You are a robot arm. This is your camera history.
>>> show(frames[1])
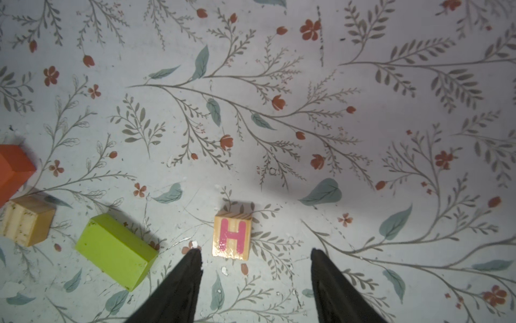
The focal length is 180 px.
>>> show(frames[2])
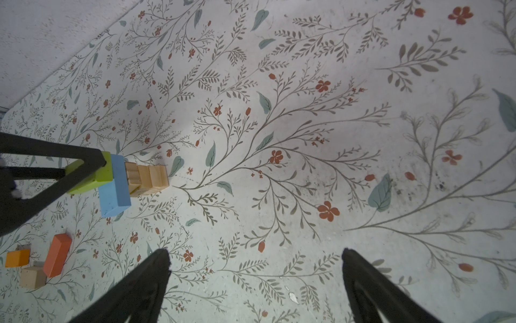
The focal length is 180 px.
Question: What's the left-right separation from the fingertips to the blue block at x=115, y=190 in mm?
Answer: left: 149 millimeters

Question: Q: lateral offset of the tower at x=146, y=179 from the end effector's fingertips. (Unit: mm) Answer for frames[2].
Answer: left: 137 millimeters

